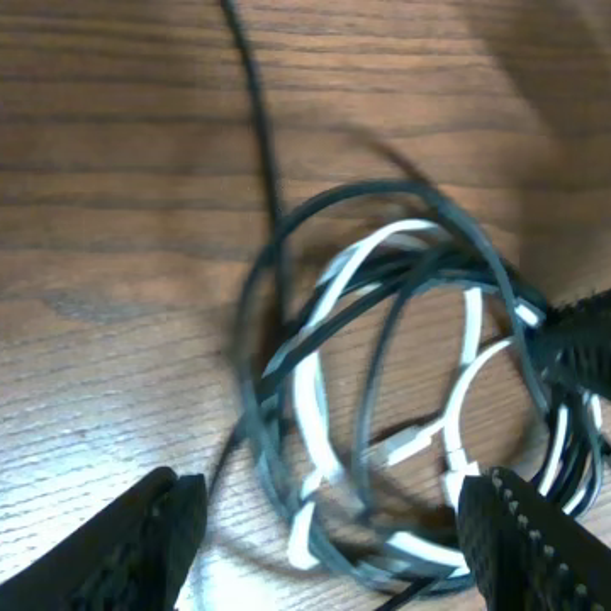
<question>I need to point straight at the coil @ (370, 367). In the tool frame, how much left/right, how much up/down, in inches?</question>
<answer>Move the gripper 0.6 in right and 1.7 in down.</answer>
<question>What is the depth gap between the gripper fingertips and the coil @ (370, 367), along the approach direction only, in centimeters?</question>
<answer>Close to 11.2 cm.</answer>
